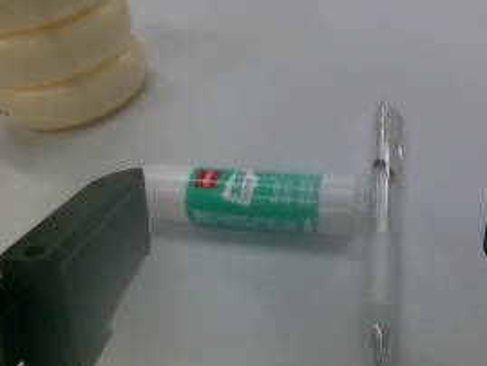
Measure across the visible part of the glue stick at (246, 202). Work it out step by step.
Real size ≈ 2.5 cm
Edges: (245, 229), (249, 171)
Size in pixels = √((249 − 245)² + (229 − 171)²) = 58 px
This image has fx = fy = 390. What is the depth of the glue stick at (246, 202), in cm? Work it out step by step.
Distance from the camera = focal length × real size / size in pixels = 390 × 2.5 / 58 = 16.8 cm
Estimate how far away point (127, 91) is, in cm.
25.5
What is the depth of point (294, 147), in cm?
21.4
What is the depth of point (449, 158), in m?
0.196
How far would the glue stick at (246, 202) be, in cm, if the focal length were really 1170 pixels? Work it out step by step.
Distance from the camera = focal length × real size / size in pixels = 1170 × 2.5 / 58 = 50.4 cm
